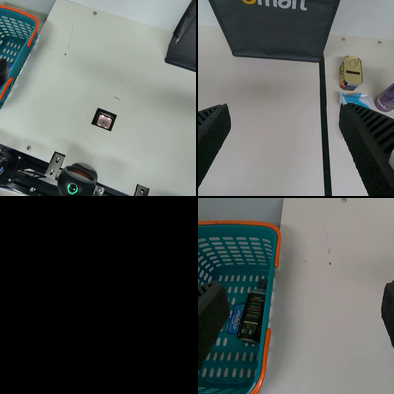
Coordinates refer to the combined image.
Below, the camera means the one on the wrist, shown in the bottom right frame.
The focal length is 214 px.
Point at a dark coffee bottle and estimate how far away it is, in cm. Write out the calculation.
Position in the image: (252, 316)
Edge pixels: (248, 341), (254, 289)
Span in the image = sqrt((254 - 248)^2 + (341 - 289)^2) = 52 px
True span ≈ 13.0 cm
Distance = focal length * true span / span in the image = 214 * 13.0 / 52 = 53.5 cm
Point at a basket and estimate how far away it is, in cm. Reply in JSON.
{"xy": [275, 252], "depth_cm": 44.2}
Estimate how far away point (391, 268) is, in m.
0.50
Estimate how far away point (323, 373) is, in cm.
39.8
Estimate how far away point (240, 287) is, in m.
0.62
